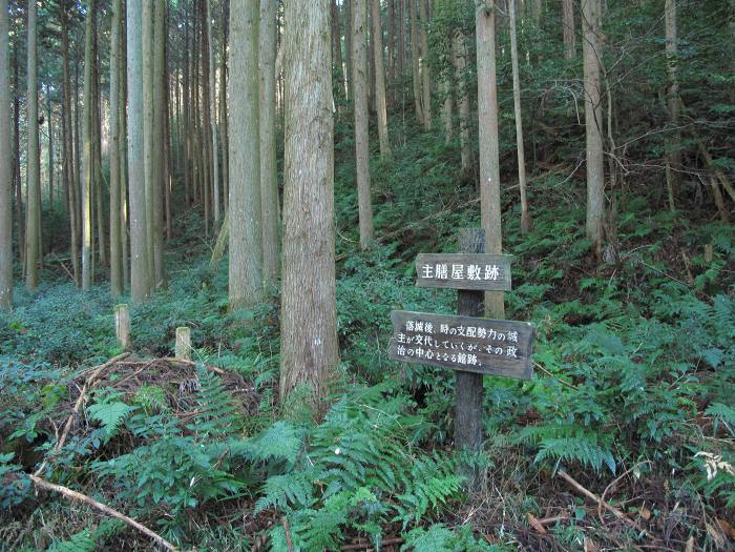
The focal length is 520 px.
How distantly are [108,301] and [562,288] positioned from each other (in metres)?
10.4

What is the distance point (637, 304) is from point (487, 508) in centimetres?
671

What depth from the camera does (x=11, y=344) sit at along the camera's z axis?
754 centimetres

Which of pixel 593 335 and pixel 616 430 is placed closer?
pixel 616 430

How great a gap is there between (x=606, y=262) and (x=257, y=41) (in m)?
7.71

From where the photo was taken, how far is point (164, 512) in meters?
3.61

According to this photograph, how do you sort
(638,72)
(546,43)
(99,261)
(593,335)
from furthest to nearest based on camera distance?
1. (99,261)
2. (546,43)
3. (638,72)
4. (593,335)

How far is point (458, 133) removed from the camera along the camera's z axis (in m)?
16.0

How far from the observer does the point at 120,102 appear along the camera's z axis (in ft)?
50.4

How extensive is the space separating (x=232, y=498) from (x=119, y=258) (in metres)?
13.1

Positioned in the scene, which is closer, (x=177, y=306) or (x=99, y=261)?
(x=177, y=306)

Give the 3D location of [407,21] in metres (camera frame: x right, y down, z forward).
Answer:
(2.71, -17.04, 34.97)

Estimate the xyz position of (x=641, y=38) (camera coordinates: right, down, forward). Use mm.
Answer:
(5061, -4390, 9648)

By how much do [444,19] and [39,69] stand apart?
21751 mm

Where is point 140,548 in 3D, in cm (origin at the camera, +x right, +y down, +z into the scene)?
(-150, 180, 345)

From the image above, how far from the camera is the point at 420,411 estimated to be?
4.78m

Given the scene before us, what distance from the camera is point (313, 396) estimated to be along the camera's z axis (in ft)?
15.6

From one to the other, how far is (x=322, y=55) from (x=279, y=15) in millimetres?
25588

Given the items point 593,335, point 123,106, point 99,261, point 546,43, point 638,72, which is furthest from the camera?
point 99,261

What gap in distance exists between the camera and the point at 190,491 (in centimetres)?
348

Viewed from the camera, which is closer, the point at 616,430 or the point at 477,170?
the point at 616,430

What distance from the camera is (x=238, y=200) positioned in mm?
8938

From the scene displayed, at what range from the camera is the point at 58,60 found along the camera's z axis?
87.3 ft
